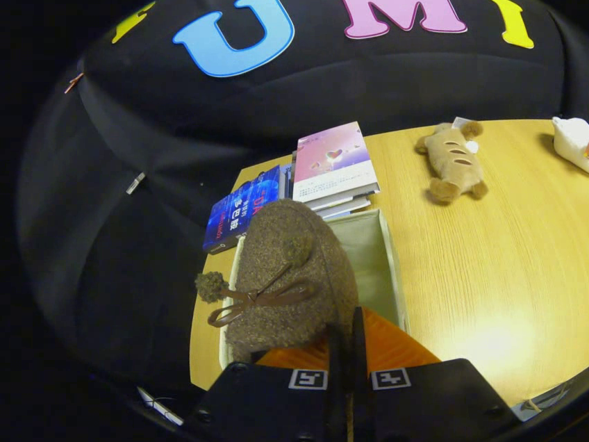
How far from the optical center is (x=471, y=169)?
317mm

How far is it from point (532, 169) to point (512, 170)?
2.40 inches

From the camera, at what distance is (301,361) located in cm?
8.5

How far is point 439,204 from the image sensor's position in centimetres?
37.5

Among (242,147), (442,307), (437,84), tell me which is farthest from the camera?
(242,147)

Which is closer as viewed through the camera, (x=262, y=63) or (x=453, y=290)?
(x=453, y=290)

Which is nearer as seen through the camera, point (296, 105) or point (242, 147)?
point (296, 105)

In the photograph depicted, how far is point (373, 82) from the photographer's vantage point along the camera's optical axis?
486 mm

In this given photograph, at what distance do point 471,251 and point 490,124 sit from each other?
0.483 metres

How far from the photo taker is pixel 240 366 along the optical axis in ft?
0.238

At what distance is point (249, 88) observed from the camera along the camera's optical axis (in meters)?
0.553

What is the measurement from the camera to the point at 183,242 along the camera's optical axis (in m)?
0.911

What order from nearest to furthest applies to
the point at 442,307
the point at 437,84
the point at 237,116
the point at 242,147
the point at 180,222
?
1. the point at 442,307
2. the point at 437,84
3. the point at 237,116
4. the point at 242,147
5. the point at 180,222

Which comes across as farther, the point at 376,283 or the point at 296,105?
the point at 296,105

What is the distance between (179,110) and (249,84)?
0.279m

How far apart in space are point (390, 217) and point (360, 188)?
4.10 inches

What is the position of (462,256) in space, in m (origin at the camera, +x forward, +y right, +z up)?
(0.297, 0.273, -0.071)

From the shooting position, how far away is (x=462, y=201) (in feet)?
1.154

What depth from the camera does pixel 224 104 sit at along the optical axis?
60.7 centimetres

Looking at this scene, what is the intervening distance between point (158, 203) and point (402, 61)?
1.033 m

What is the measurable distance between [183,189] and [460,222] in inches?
38.60

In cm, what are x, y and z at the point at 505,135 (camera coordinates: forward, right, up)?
(37.4, 54.9, 27.9)

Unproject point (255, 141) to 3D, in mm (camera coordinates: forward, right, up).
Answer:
(742, -146, 310)
